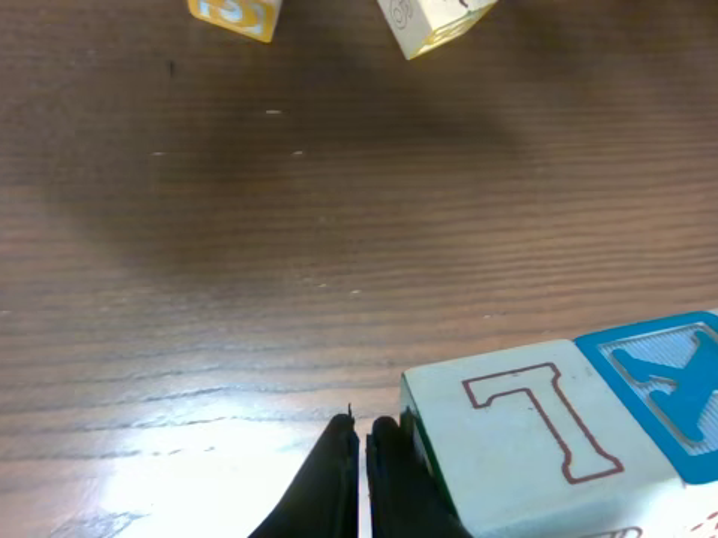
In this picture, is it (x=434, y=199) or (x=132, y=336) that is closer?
(x=132, y=336)

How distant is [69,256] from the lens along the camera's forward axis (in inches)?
6.61

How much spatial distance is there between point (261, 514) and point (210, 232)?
4.32 inches

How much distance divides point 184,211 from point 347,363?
84 millimetres

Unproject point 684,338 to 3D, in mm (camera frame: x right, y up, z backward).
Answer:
(55, -12, -80)

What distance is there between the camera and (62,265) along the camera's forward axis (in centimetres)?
16.7

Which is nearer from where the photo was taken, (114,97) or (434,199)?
(114,97)

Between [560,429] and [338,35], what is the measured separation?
0.169 metres

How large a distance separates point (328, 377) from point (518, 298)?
8.9 centimetres

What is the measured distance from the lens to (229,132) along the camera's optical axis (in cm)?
17.9

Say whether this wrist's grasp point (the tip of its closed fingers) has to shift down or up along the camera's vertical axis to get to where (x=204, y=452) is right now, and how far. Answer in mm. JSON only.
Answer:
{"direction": "down", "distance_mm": 34}

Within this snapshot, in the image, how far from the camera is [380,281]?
0.639 ft

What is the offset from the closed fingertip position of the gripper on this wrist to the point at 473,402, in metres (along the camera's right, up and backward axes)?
(0.017, 0.014, 0.023)

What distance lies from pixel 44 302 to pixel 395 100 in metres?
0.148

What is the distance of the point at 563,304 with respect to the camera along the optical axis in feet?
0.708

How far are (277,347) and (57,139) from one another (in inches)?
4.14

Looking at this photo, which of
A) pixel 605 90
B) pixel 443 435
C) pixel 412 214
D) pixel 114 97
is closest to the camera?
pixel 443 435

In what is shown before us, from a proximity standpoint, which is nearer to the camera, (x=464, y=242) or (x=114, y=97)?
(x=114, y=97)

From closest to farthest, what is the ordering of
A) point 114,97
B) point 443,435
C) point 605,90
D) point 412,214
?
point 443,435
point 114,97
point 412,214
point 605,90

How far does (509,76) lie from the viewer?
206mm

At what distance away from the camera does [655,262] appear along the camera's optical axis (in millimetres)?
227

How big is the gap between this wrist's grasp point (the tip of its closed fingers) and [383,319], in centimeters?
10.2

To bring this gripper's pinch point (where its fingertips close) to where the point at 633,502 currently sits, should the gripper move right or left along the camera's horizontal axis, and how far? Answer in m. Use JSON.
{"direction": "right", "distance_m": 0.036}

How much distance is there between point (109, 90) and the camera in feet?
0.555

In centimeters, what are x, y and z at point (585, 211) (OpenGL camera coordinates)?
(10.2, 2.6, -21.7)

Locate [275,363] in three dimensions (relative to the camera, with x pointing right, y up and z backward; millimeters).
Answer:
(-32, -36, -186)

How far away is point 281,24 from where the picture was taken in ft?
0.598
